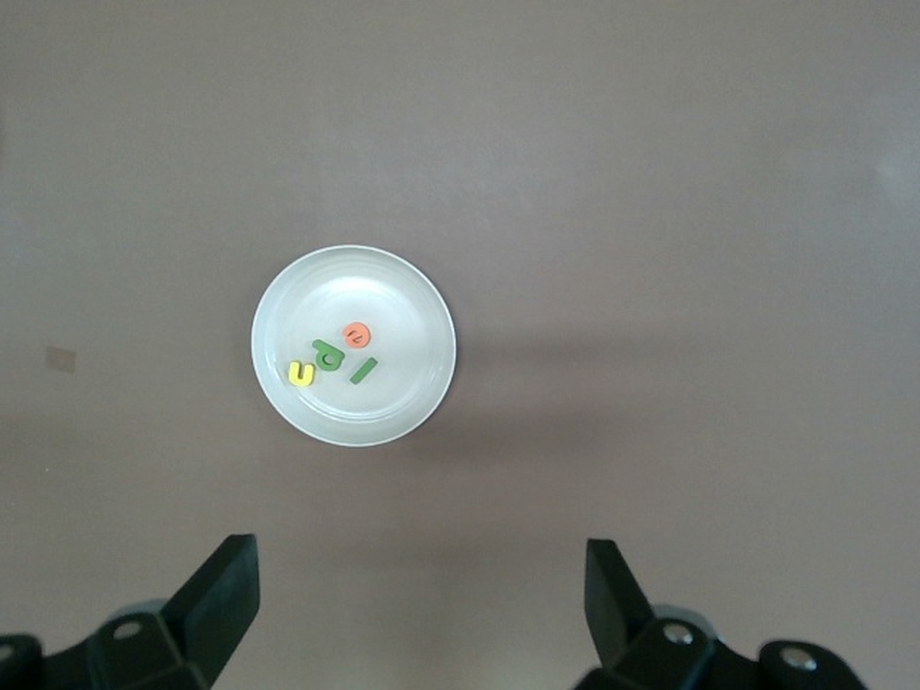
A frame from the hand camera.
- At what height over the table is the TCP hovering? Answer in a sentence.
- The drop is 15.9in.
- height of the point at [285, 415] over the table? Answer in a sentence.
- Its height is 0.9in.
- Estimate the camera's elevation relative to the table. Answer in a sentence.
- The camera is at 21.9in.
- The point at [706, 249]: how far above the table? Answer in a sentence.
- Its height is 0.0in.
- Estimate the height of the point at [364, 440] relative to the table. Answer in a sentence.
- Its height is 0.8in.
